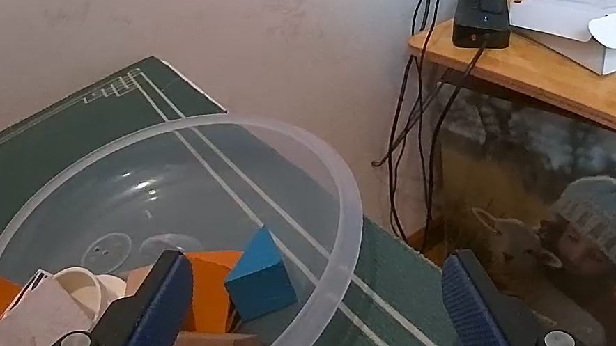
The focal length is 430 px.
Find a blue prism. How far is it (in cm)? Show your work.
Pixel: (257, 285)
Edges: (225, 285), (284, 263)
Size in pixels = √((284 - 225)² + (285 - 263)²) = 63 px
Real size ≈ 2.7 cm
Depth = focal length · real size / size in pixels = 430 · 2.7 / 63 = 18.4 cm
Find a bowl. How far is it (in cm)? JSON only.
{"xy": [187, 184], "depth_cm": 28.4}
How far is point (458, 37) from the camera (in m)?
0.632
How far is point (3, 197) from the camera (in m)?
0.324
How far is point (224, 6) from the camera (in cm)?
59.1
